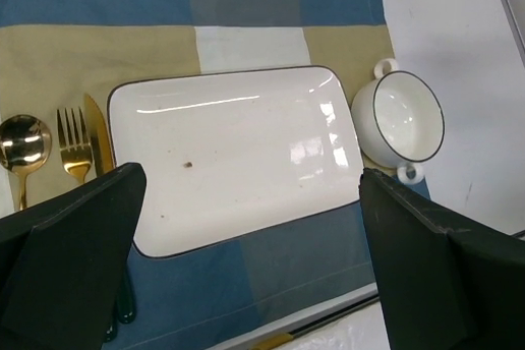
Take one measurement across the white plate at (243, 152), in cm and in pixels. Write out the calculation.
Physical size ~ 15.4 cm
Edges: (219, 74), (255, 230)
Size in pixels = sqrt((255 - 219)**2 + (230 - 74)**2) = 160 px
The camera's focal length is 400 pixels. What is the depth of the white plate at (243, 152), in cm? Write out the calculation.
Depth = focal length * physical size / size in pixels = 400 * 15.4 / 160 = 38.5 cm
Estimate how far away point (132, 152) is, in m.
0.346
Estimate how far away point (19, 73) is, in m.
0.332
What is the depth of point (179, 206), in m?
0.357
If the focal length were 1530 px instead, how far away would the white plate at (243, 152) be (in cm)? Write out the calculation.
Depth = focal length * physical size / size in pixels = 1530 * 15.4 / 160 = 147.3 cm
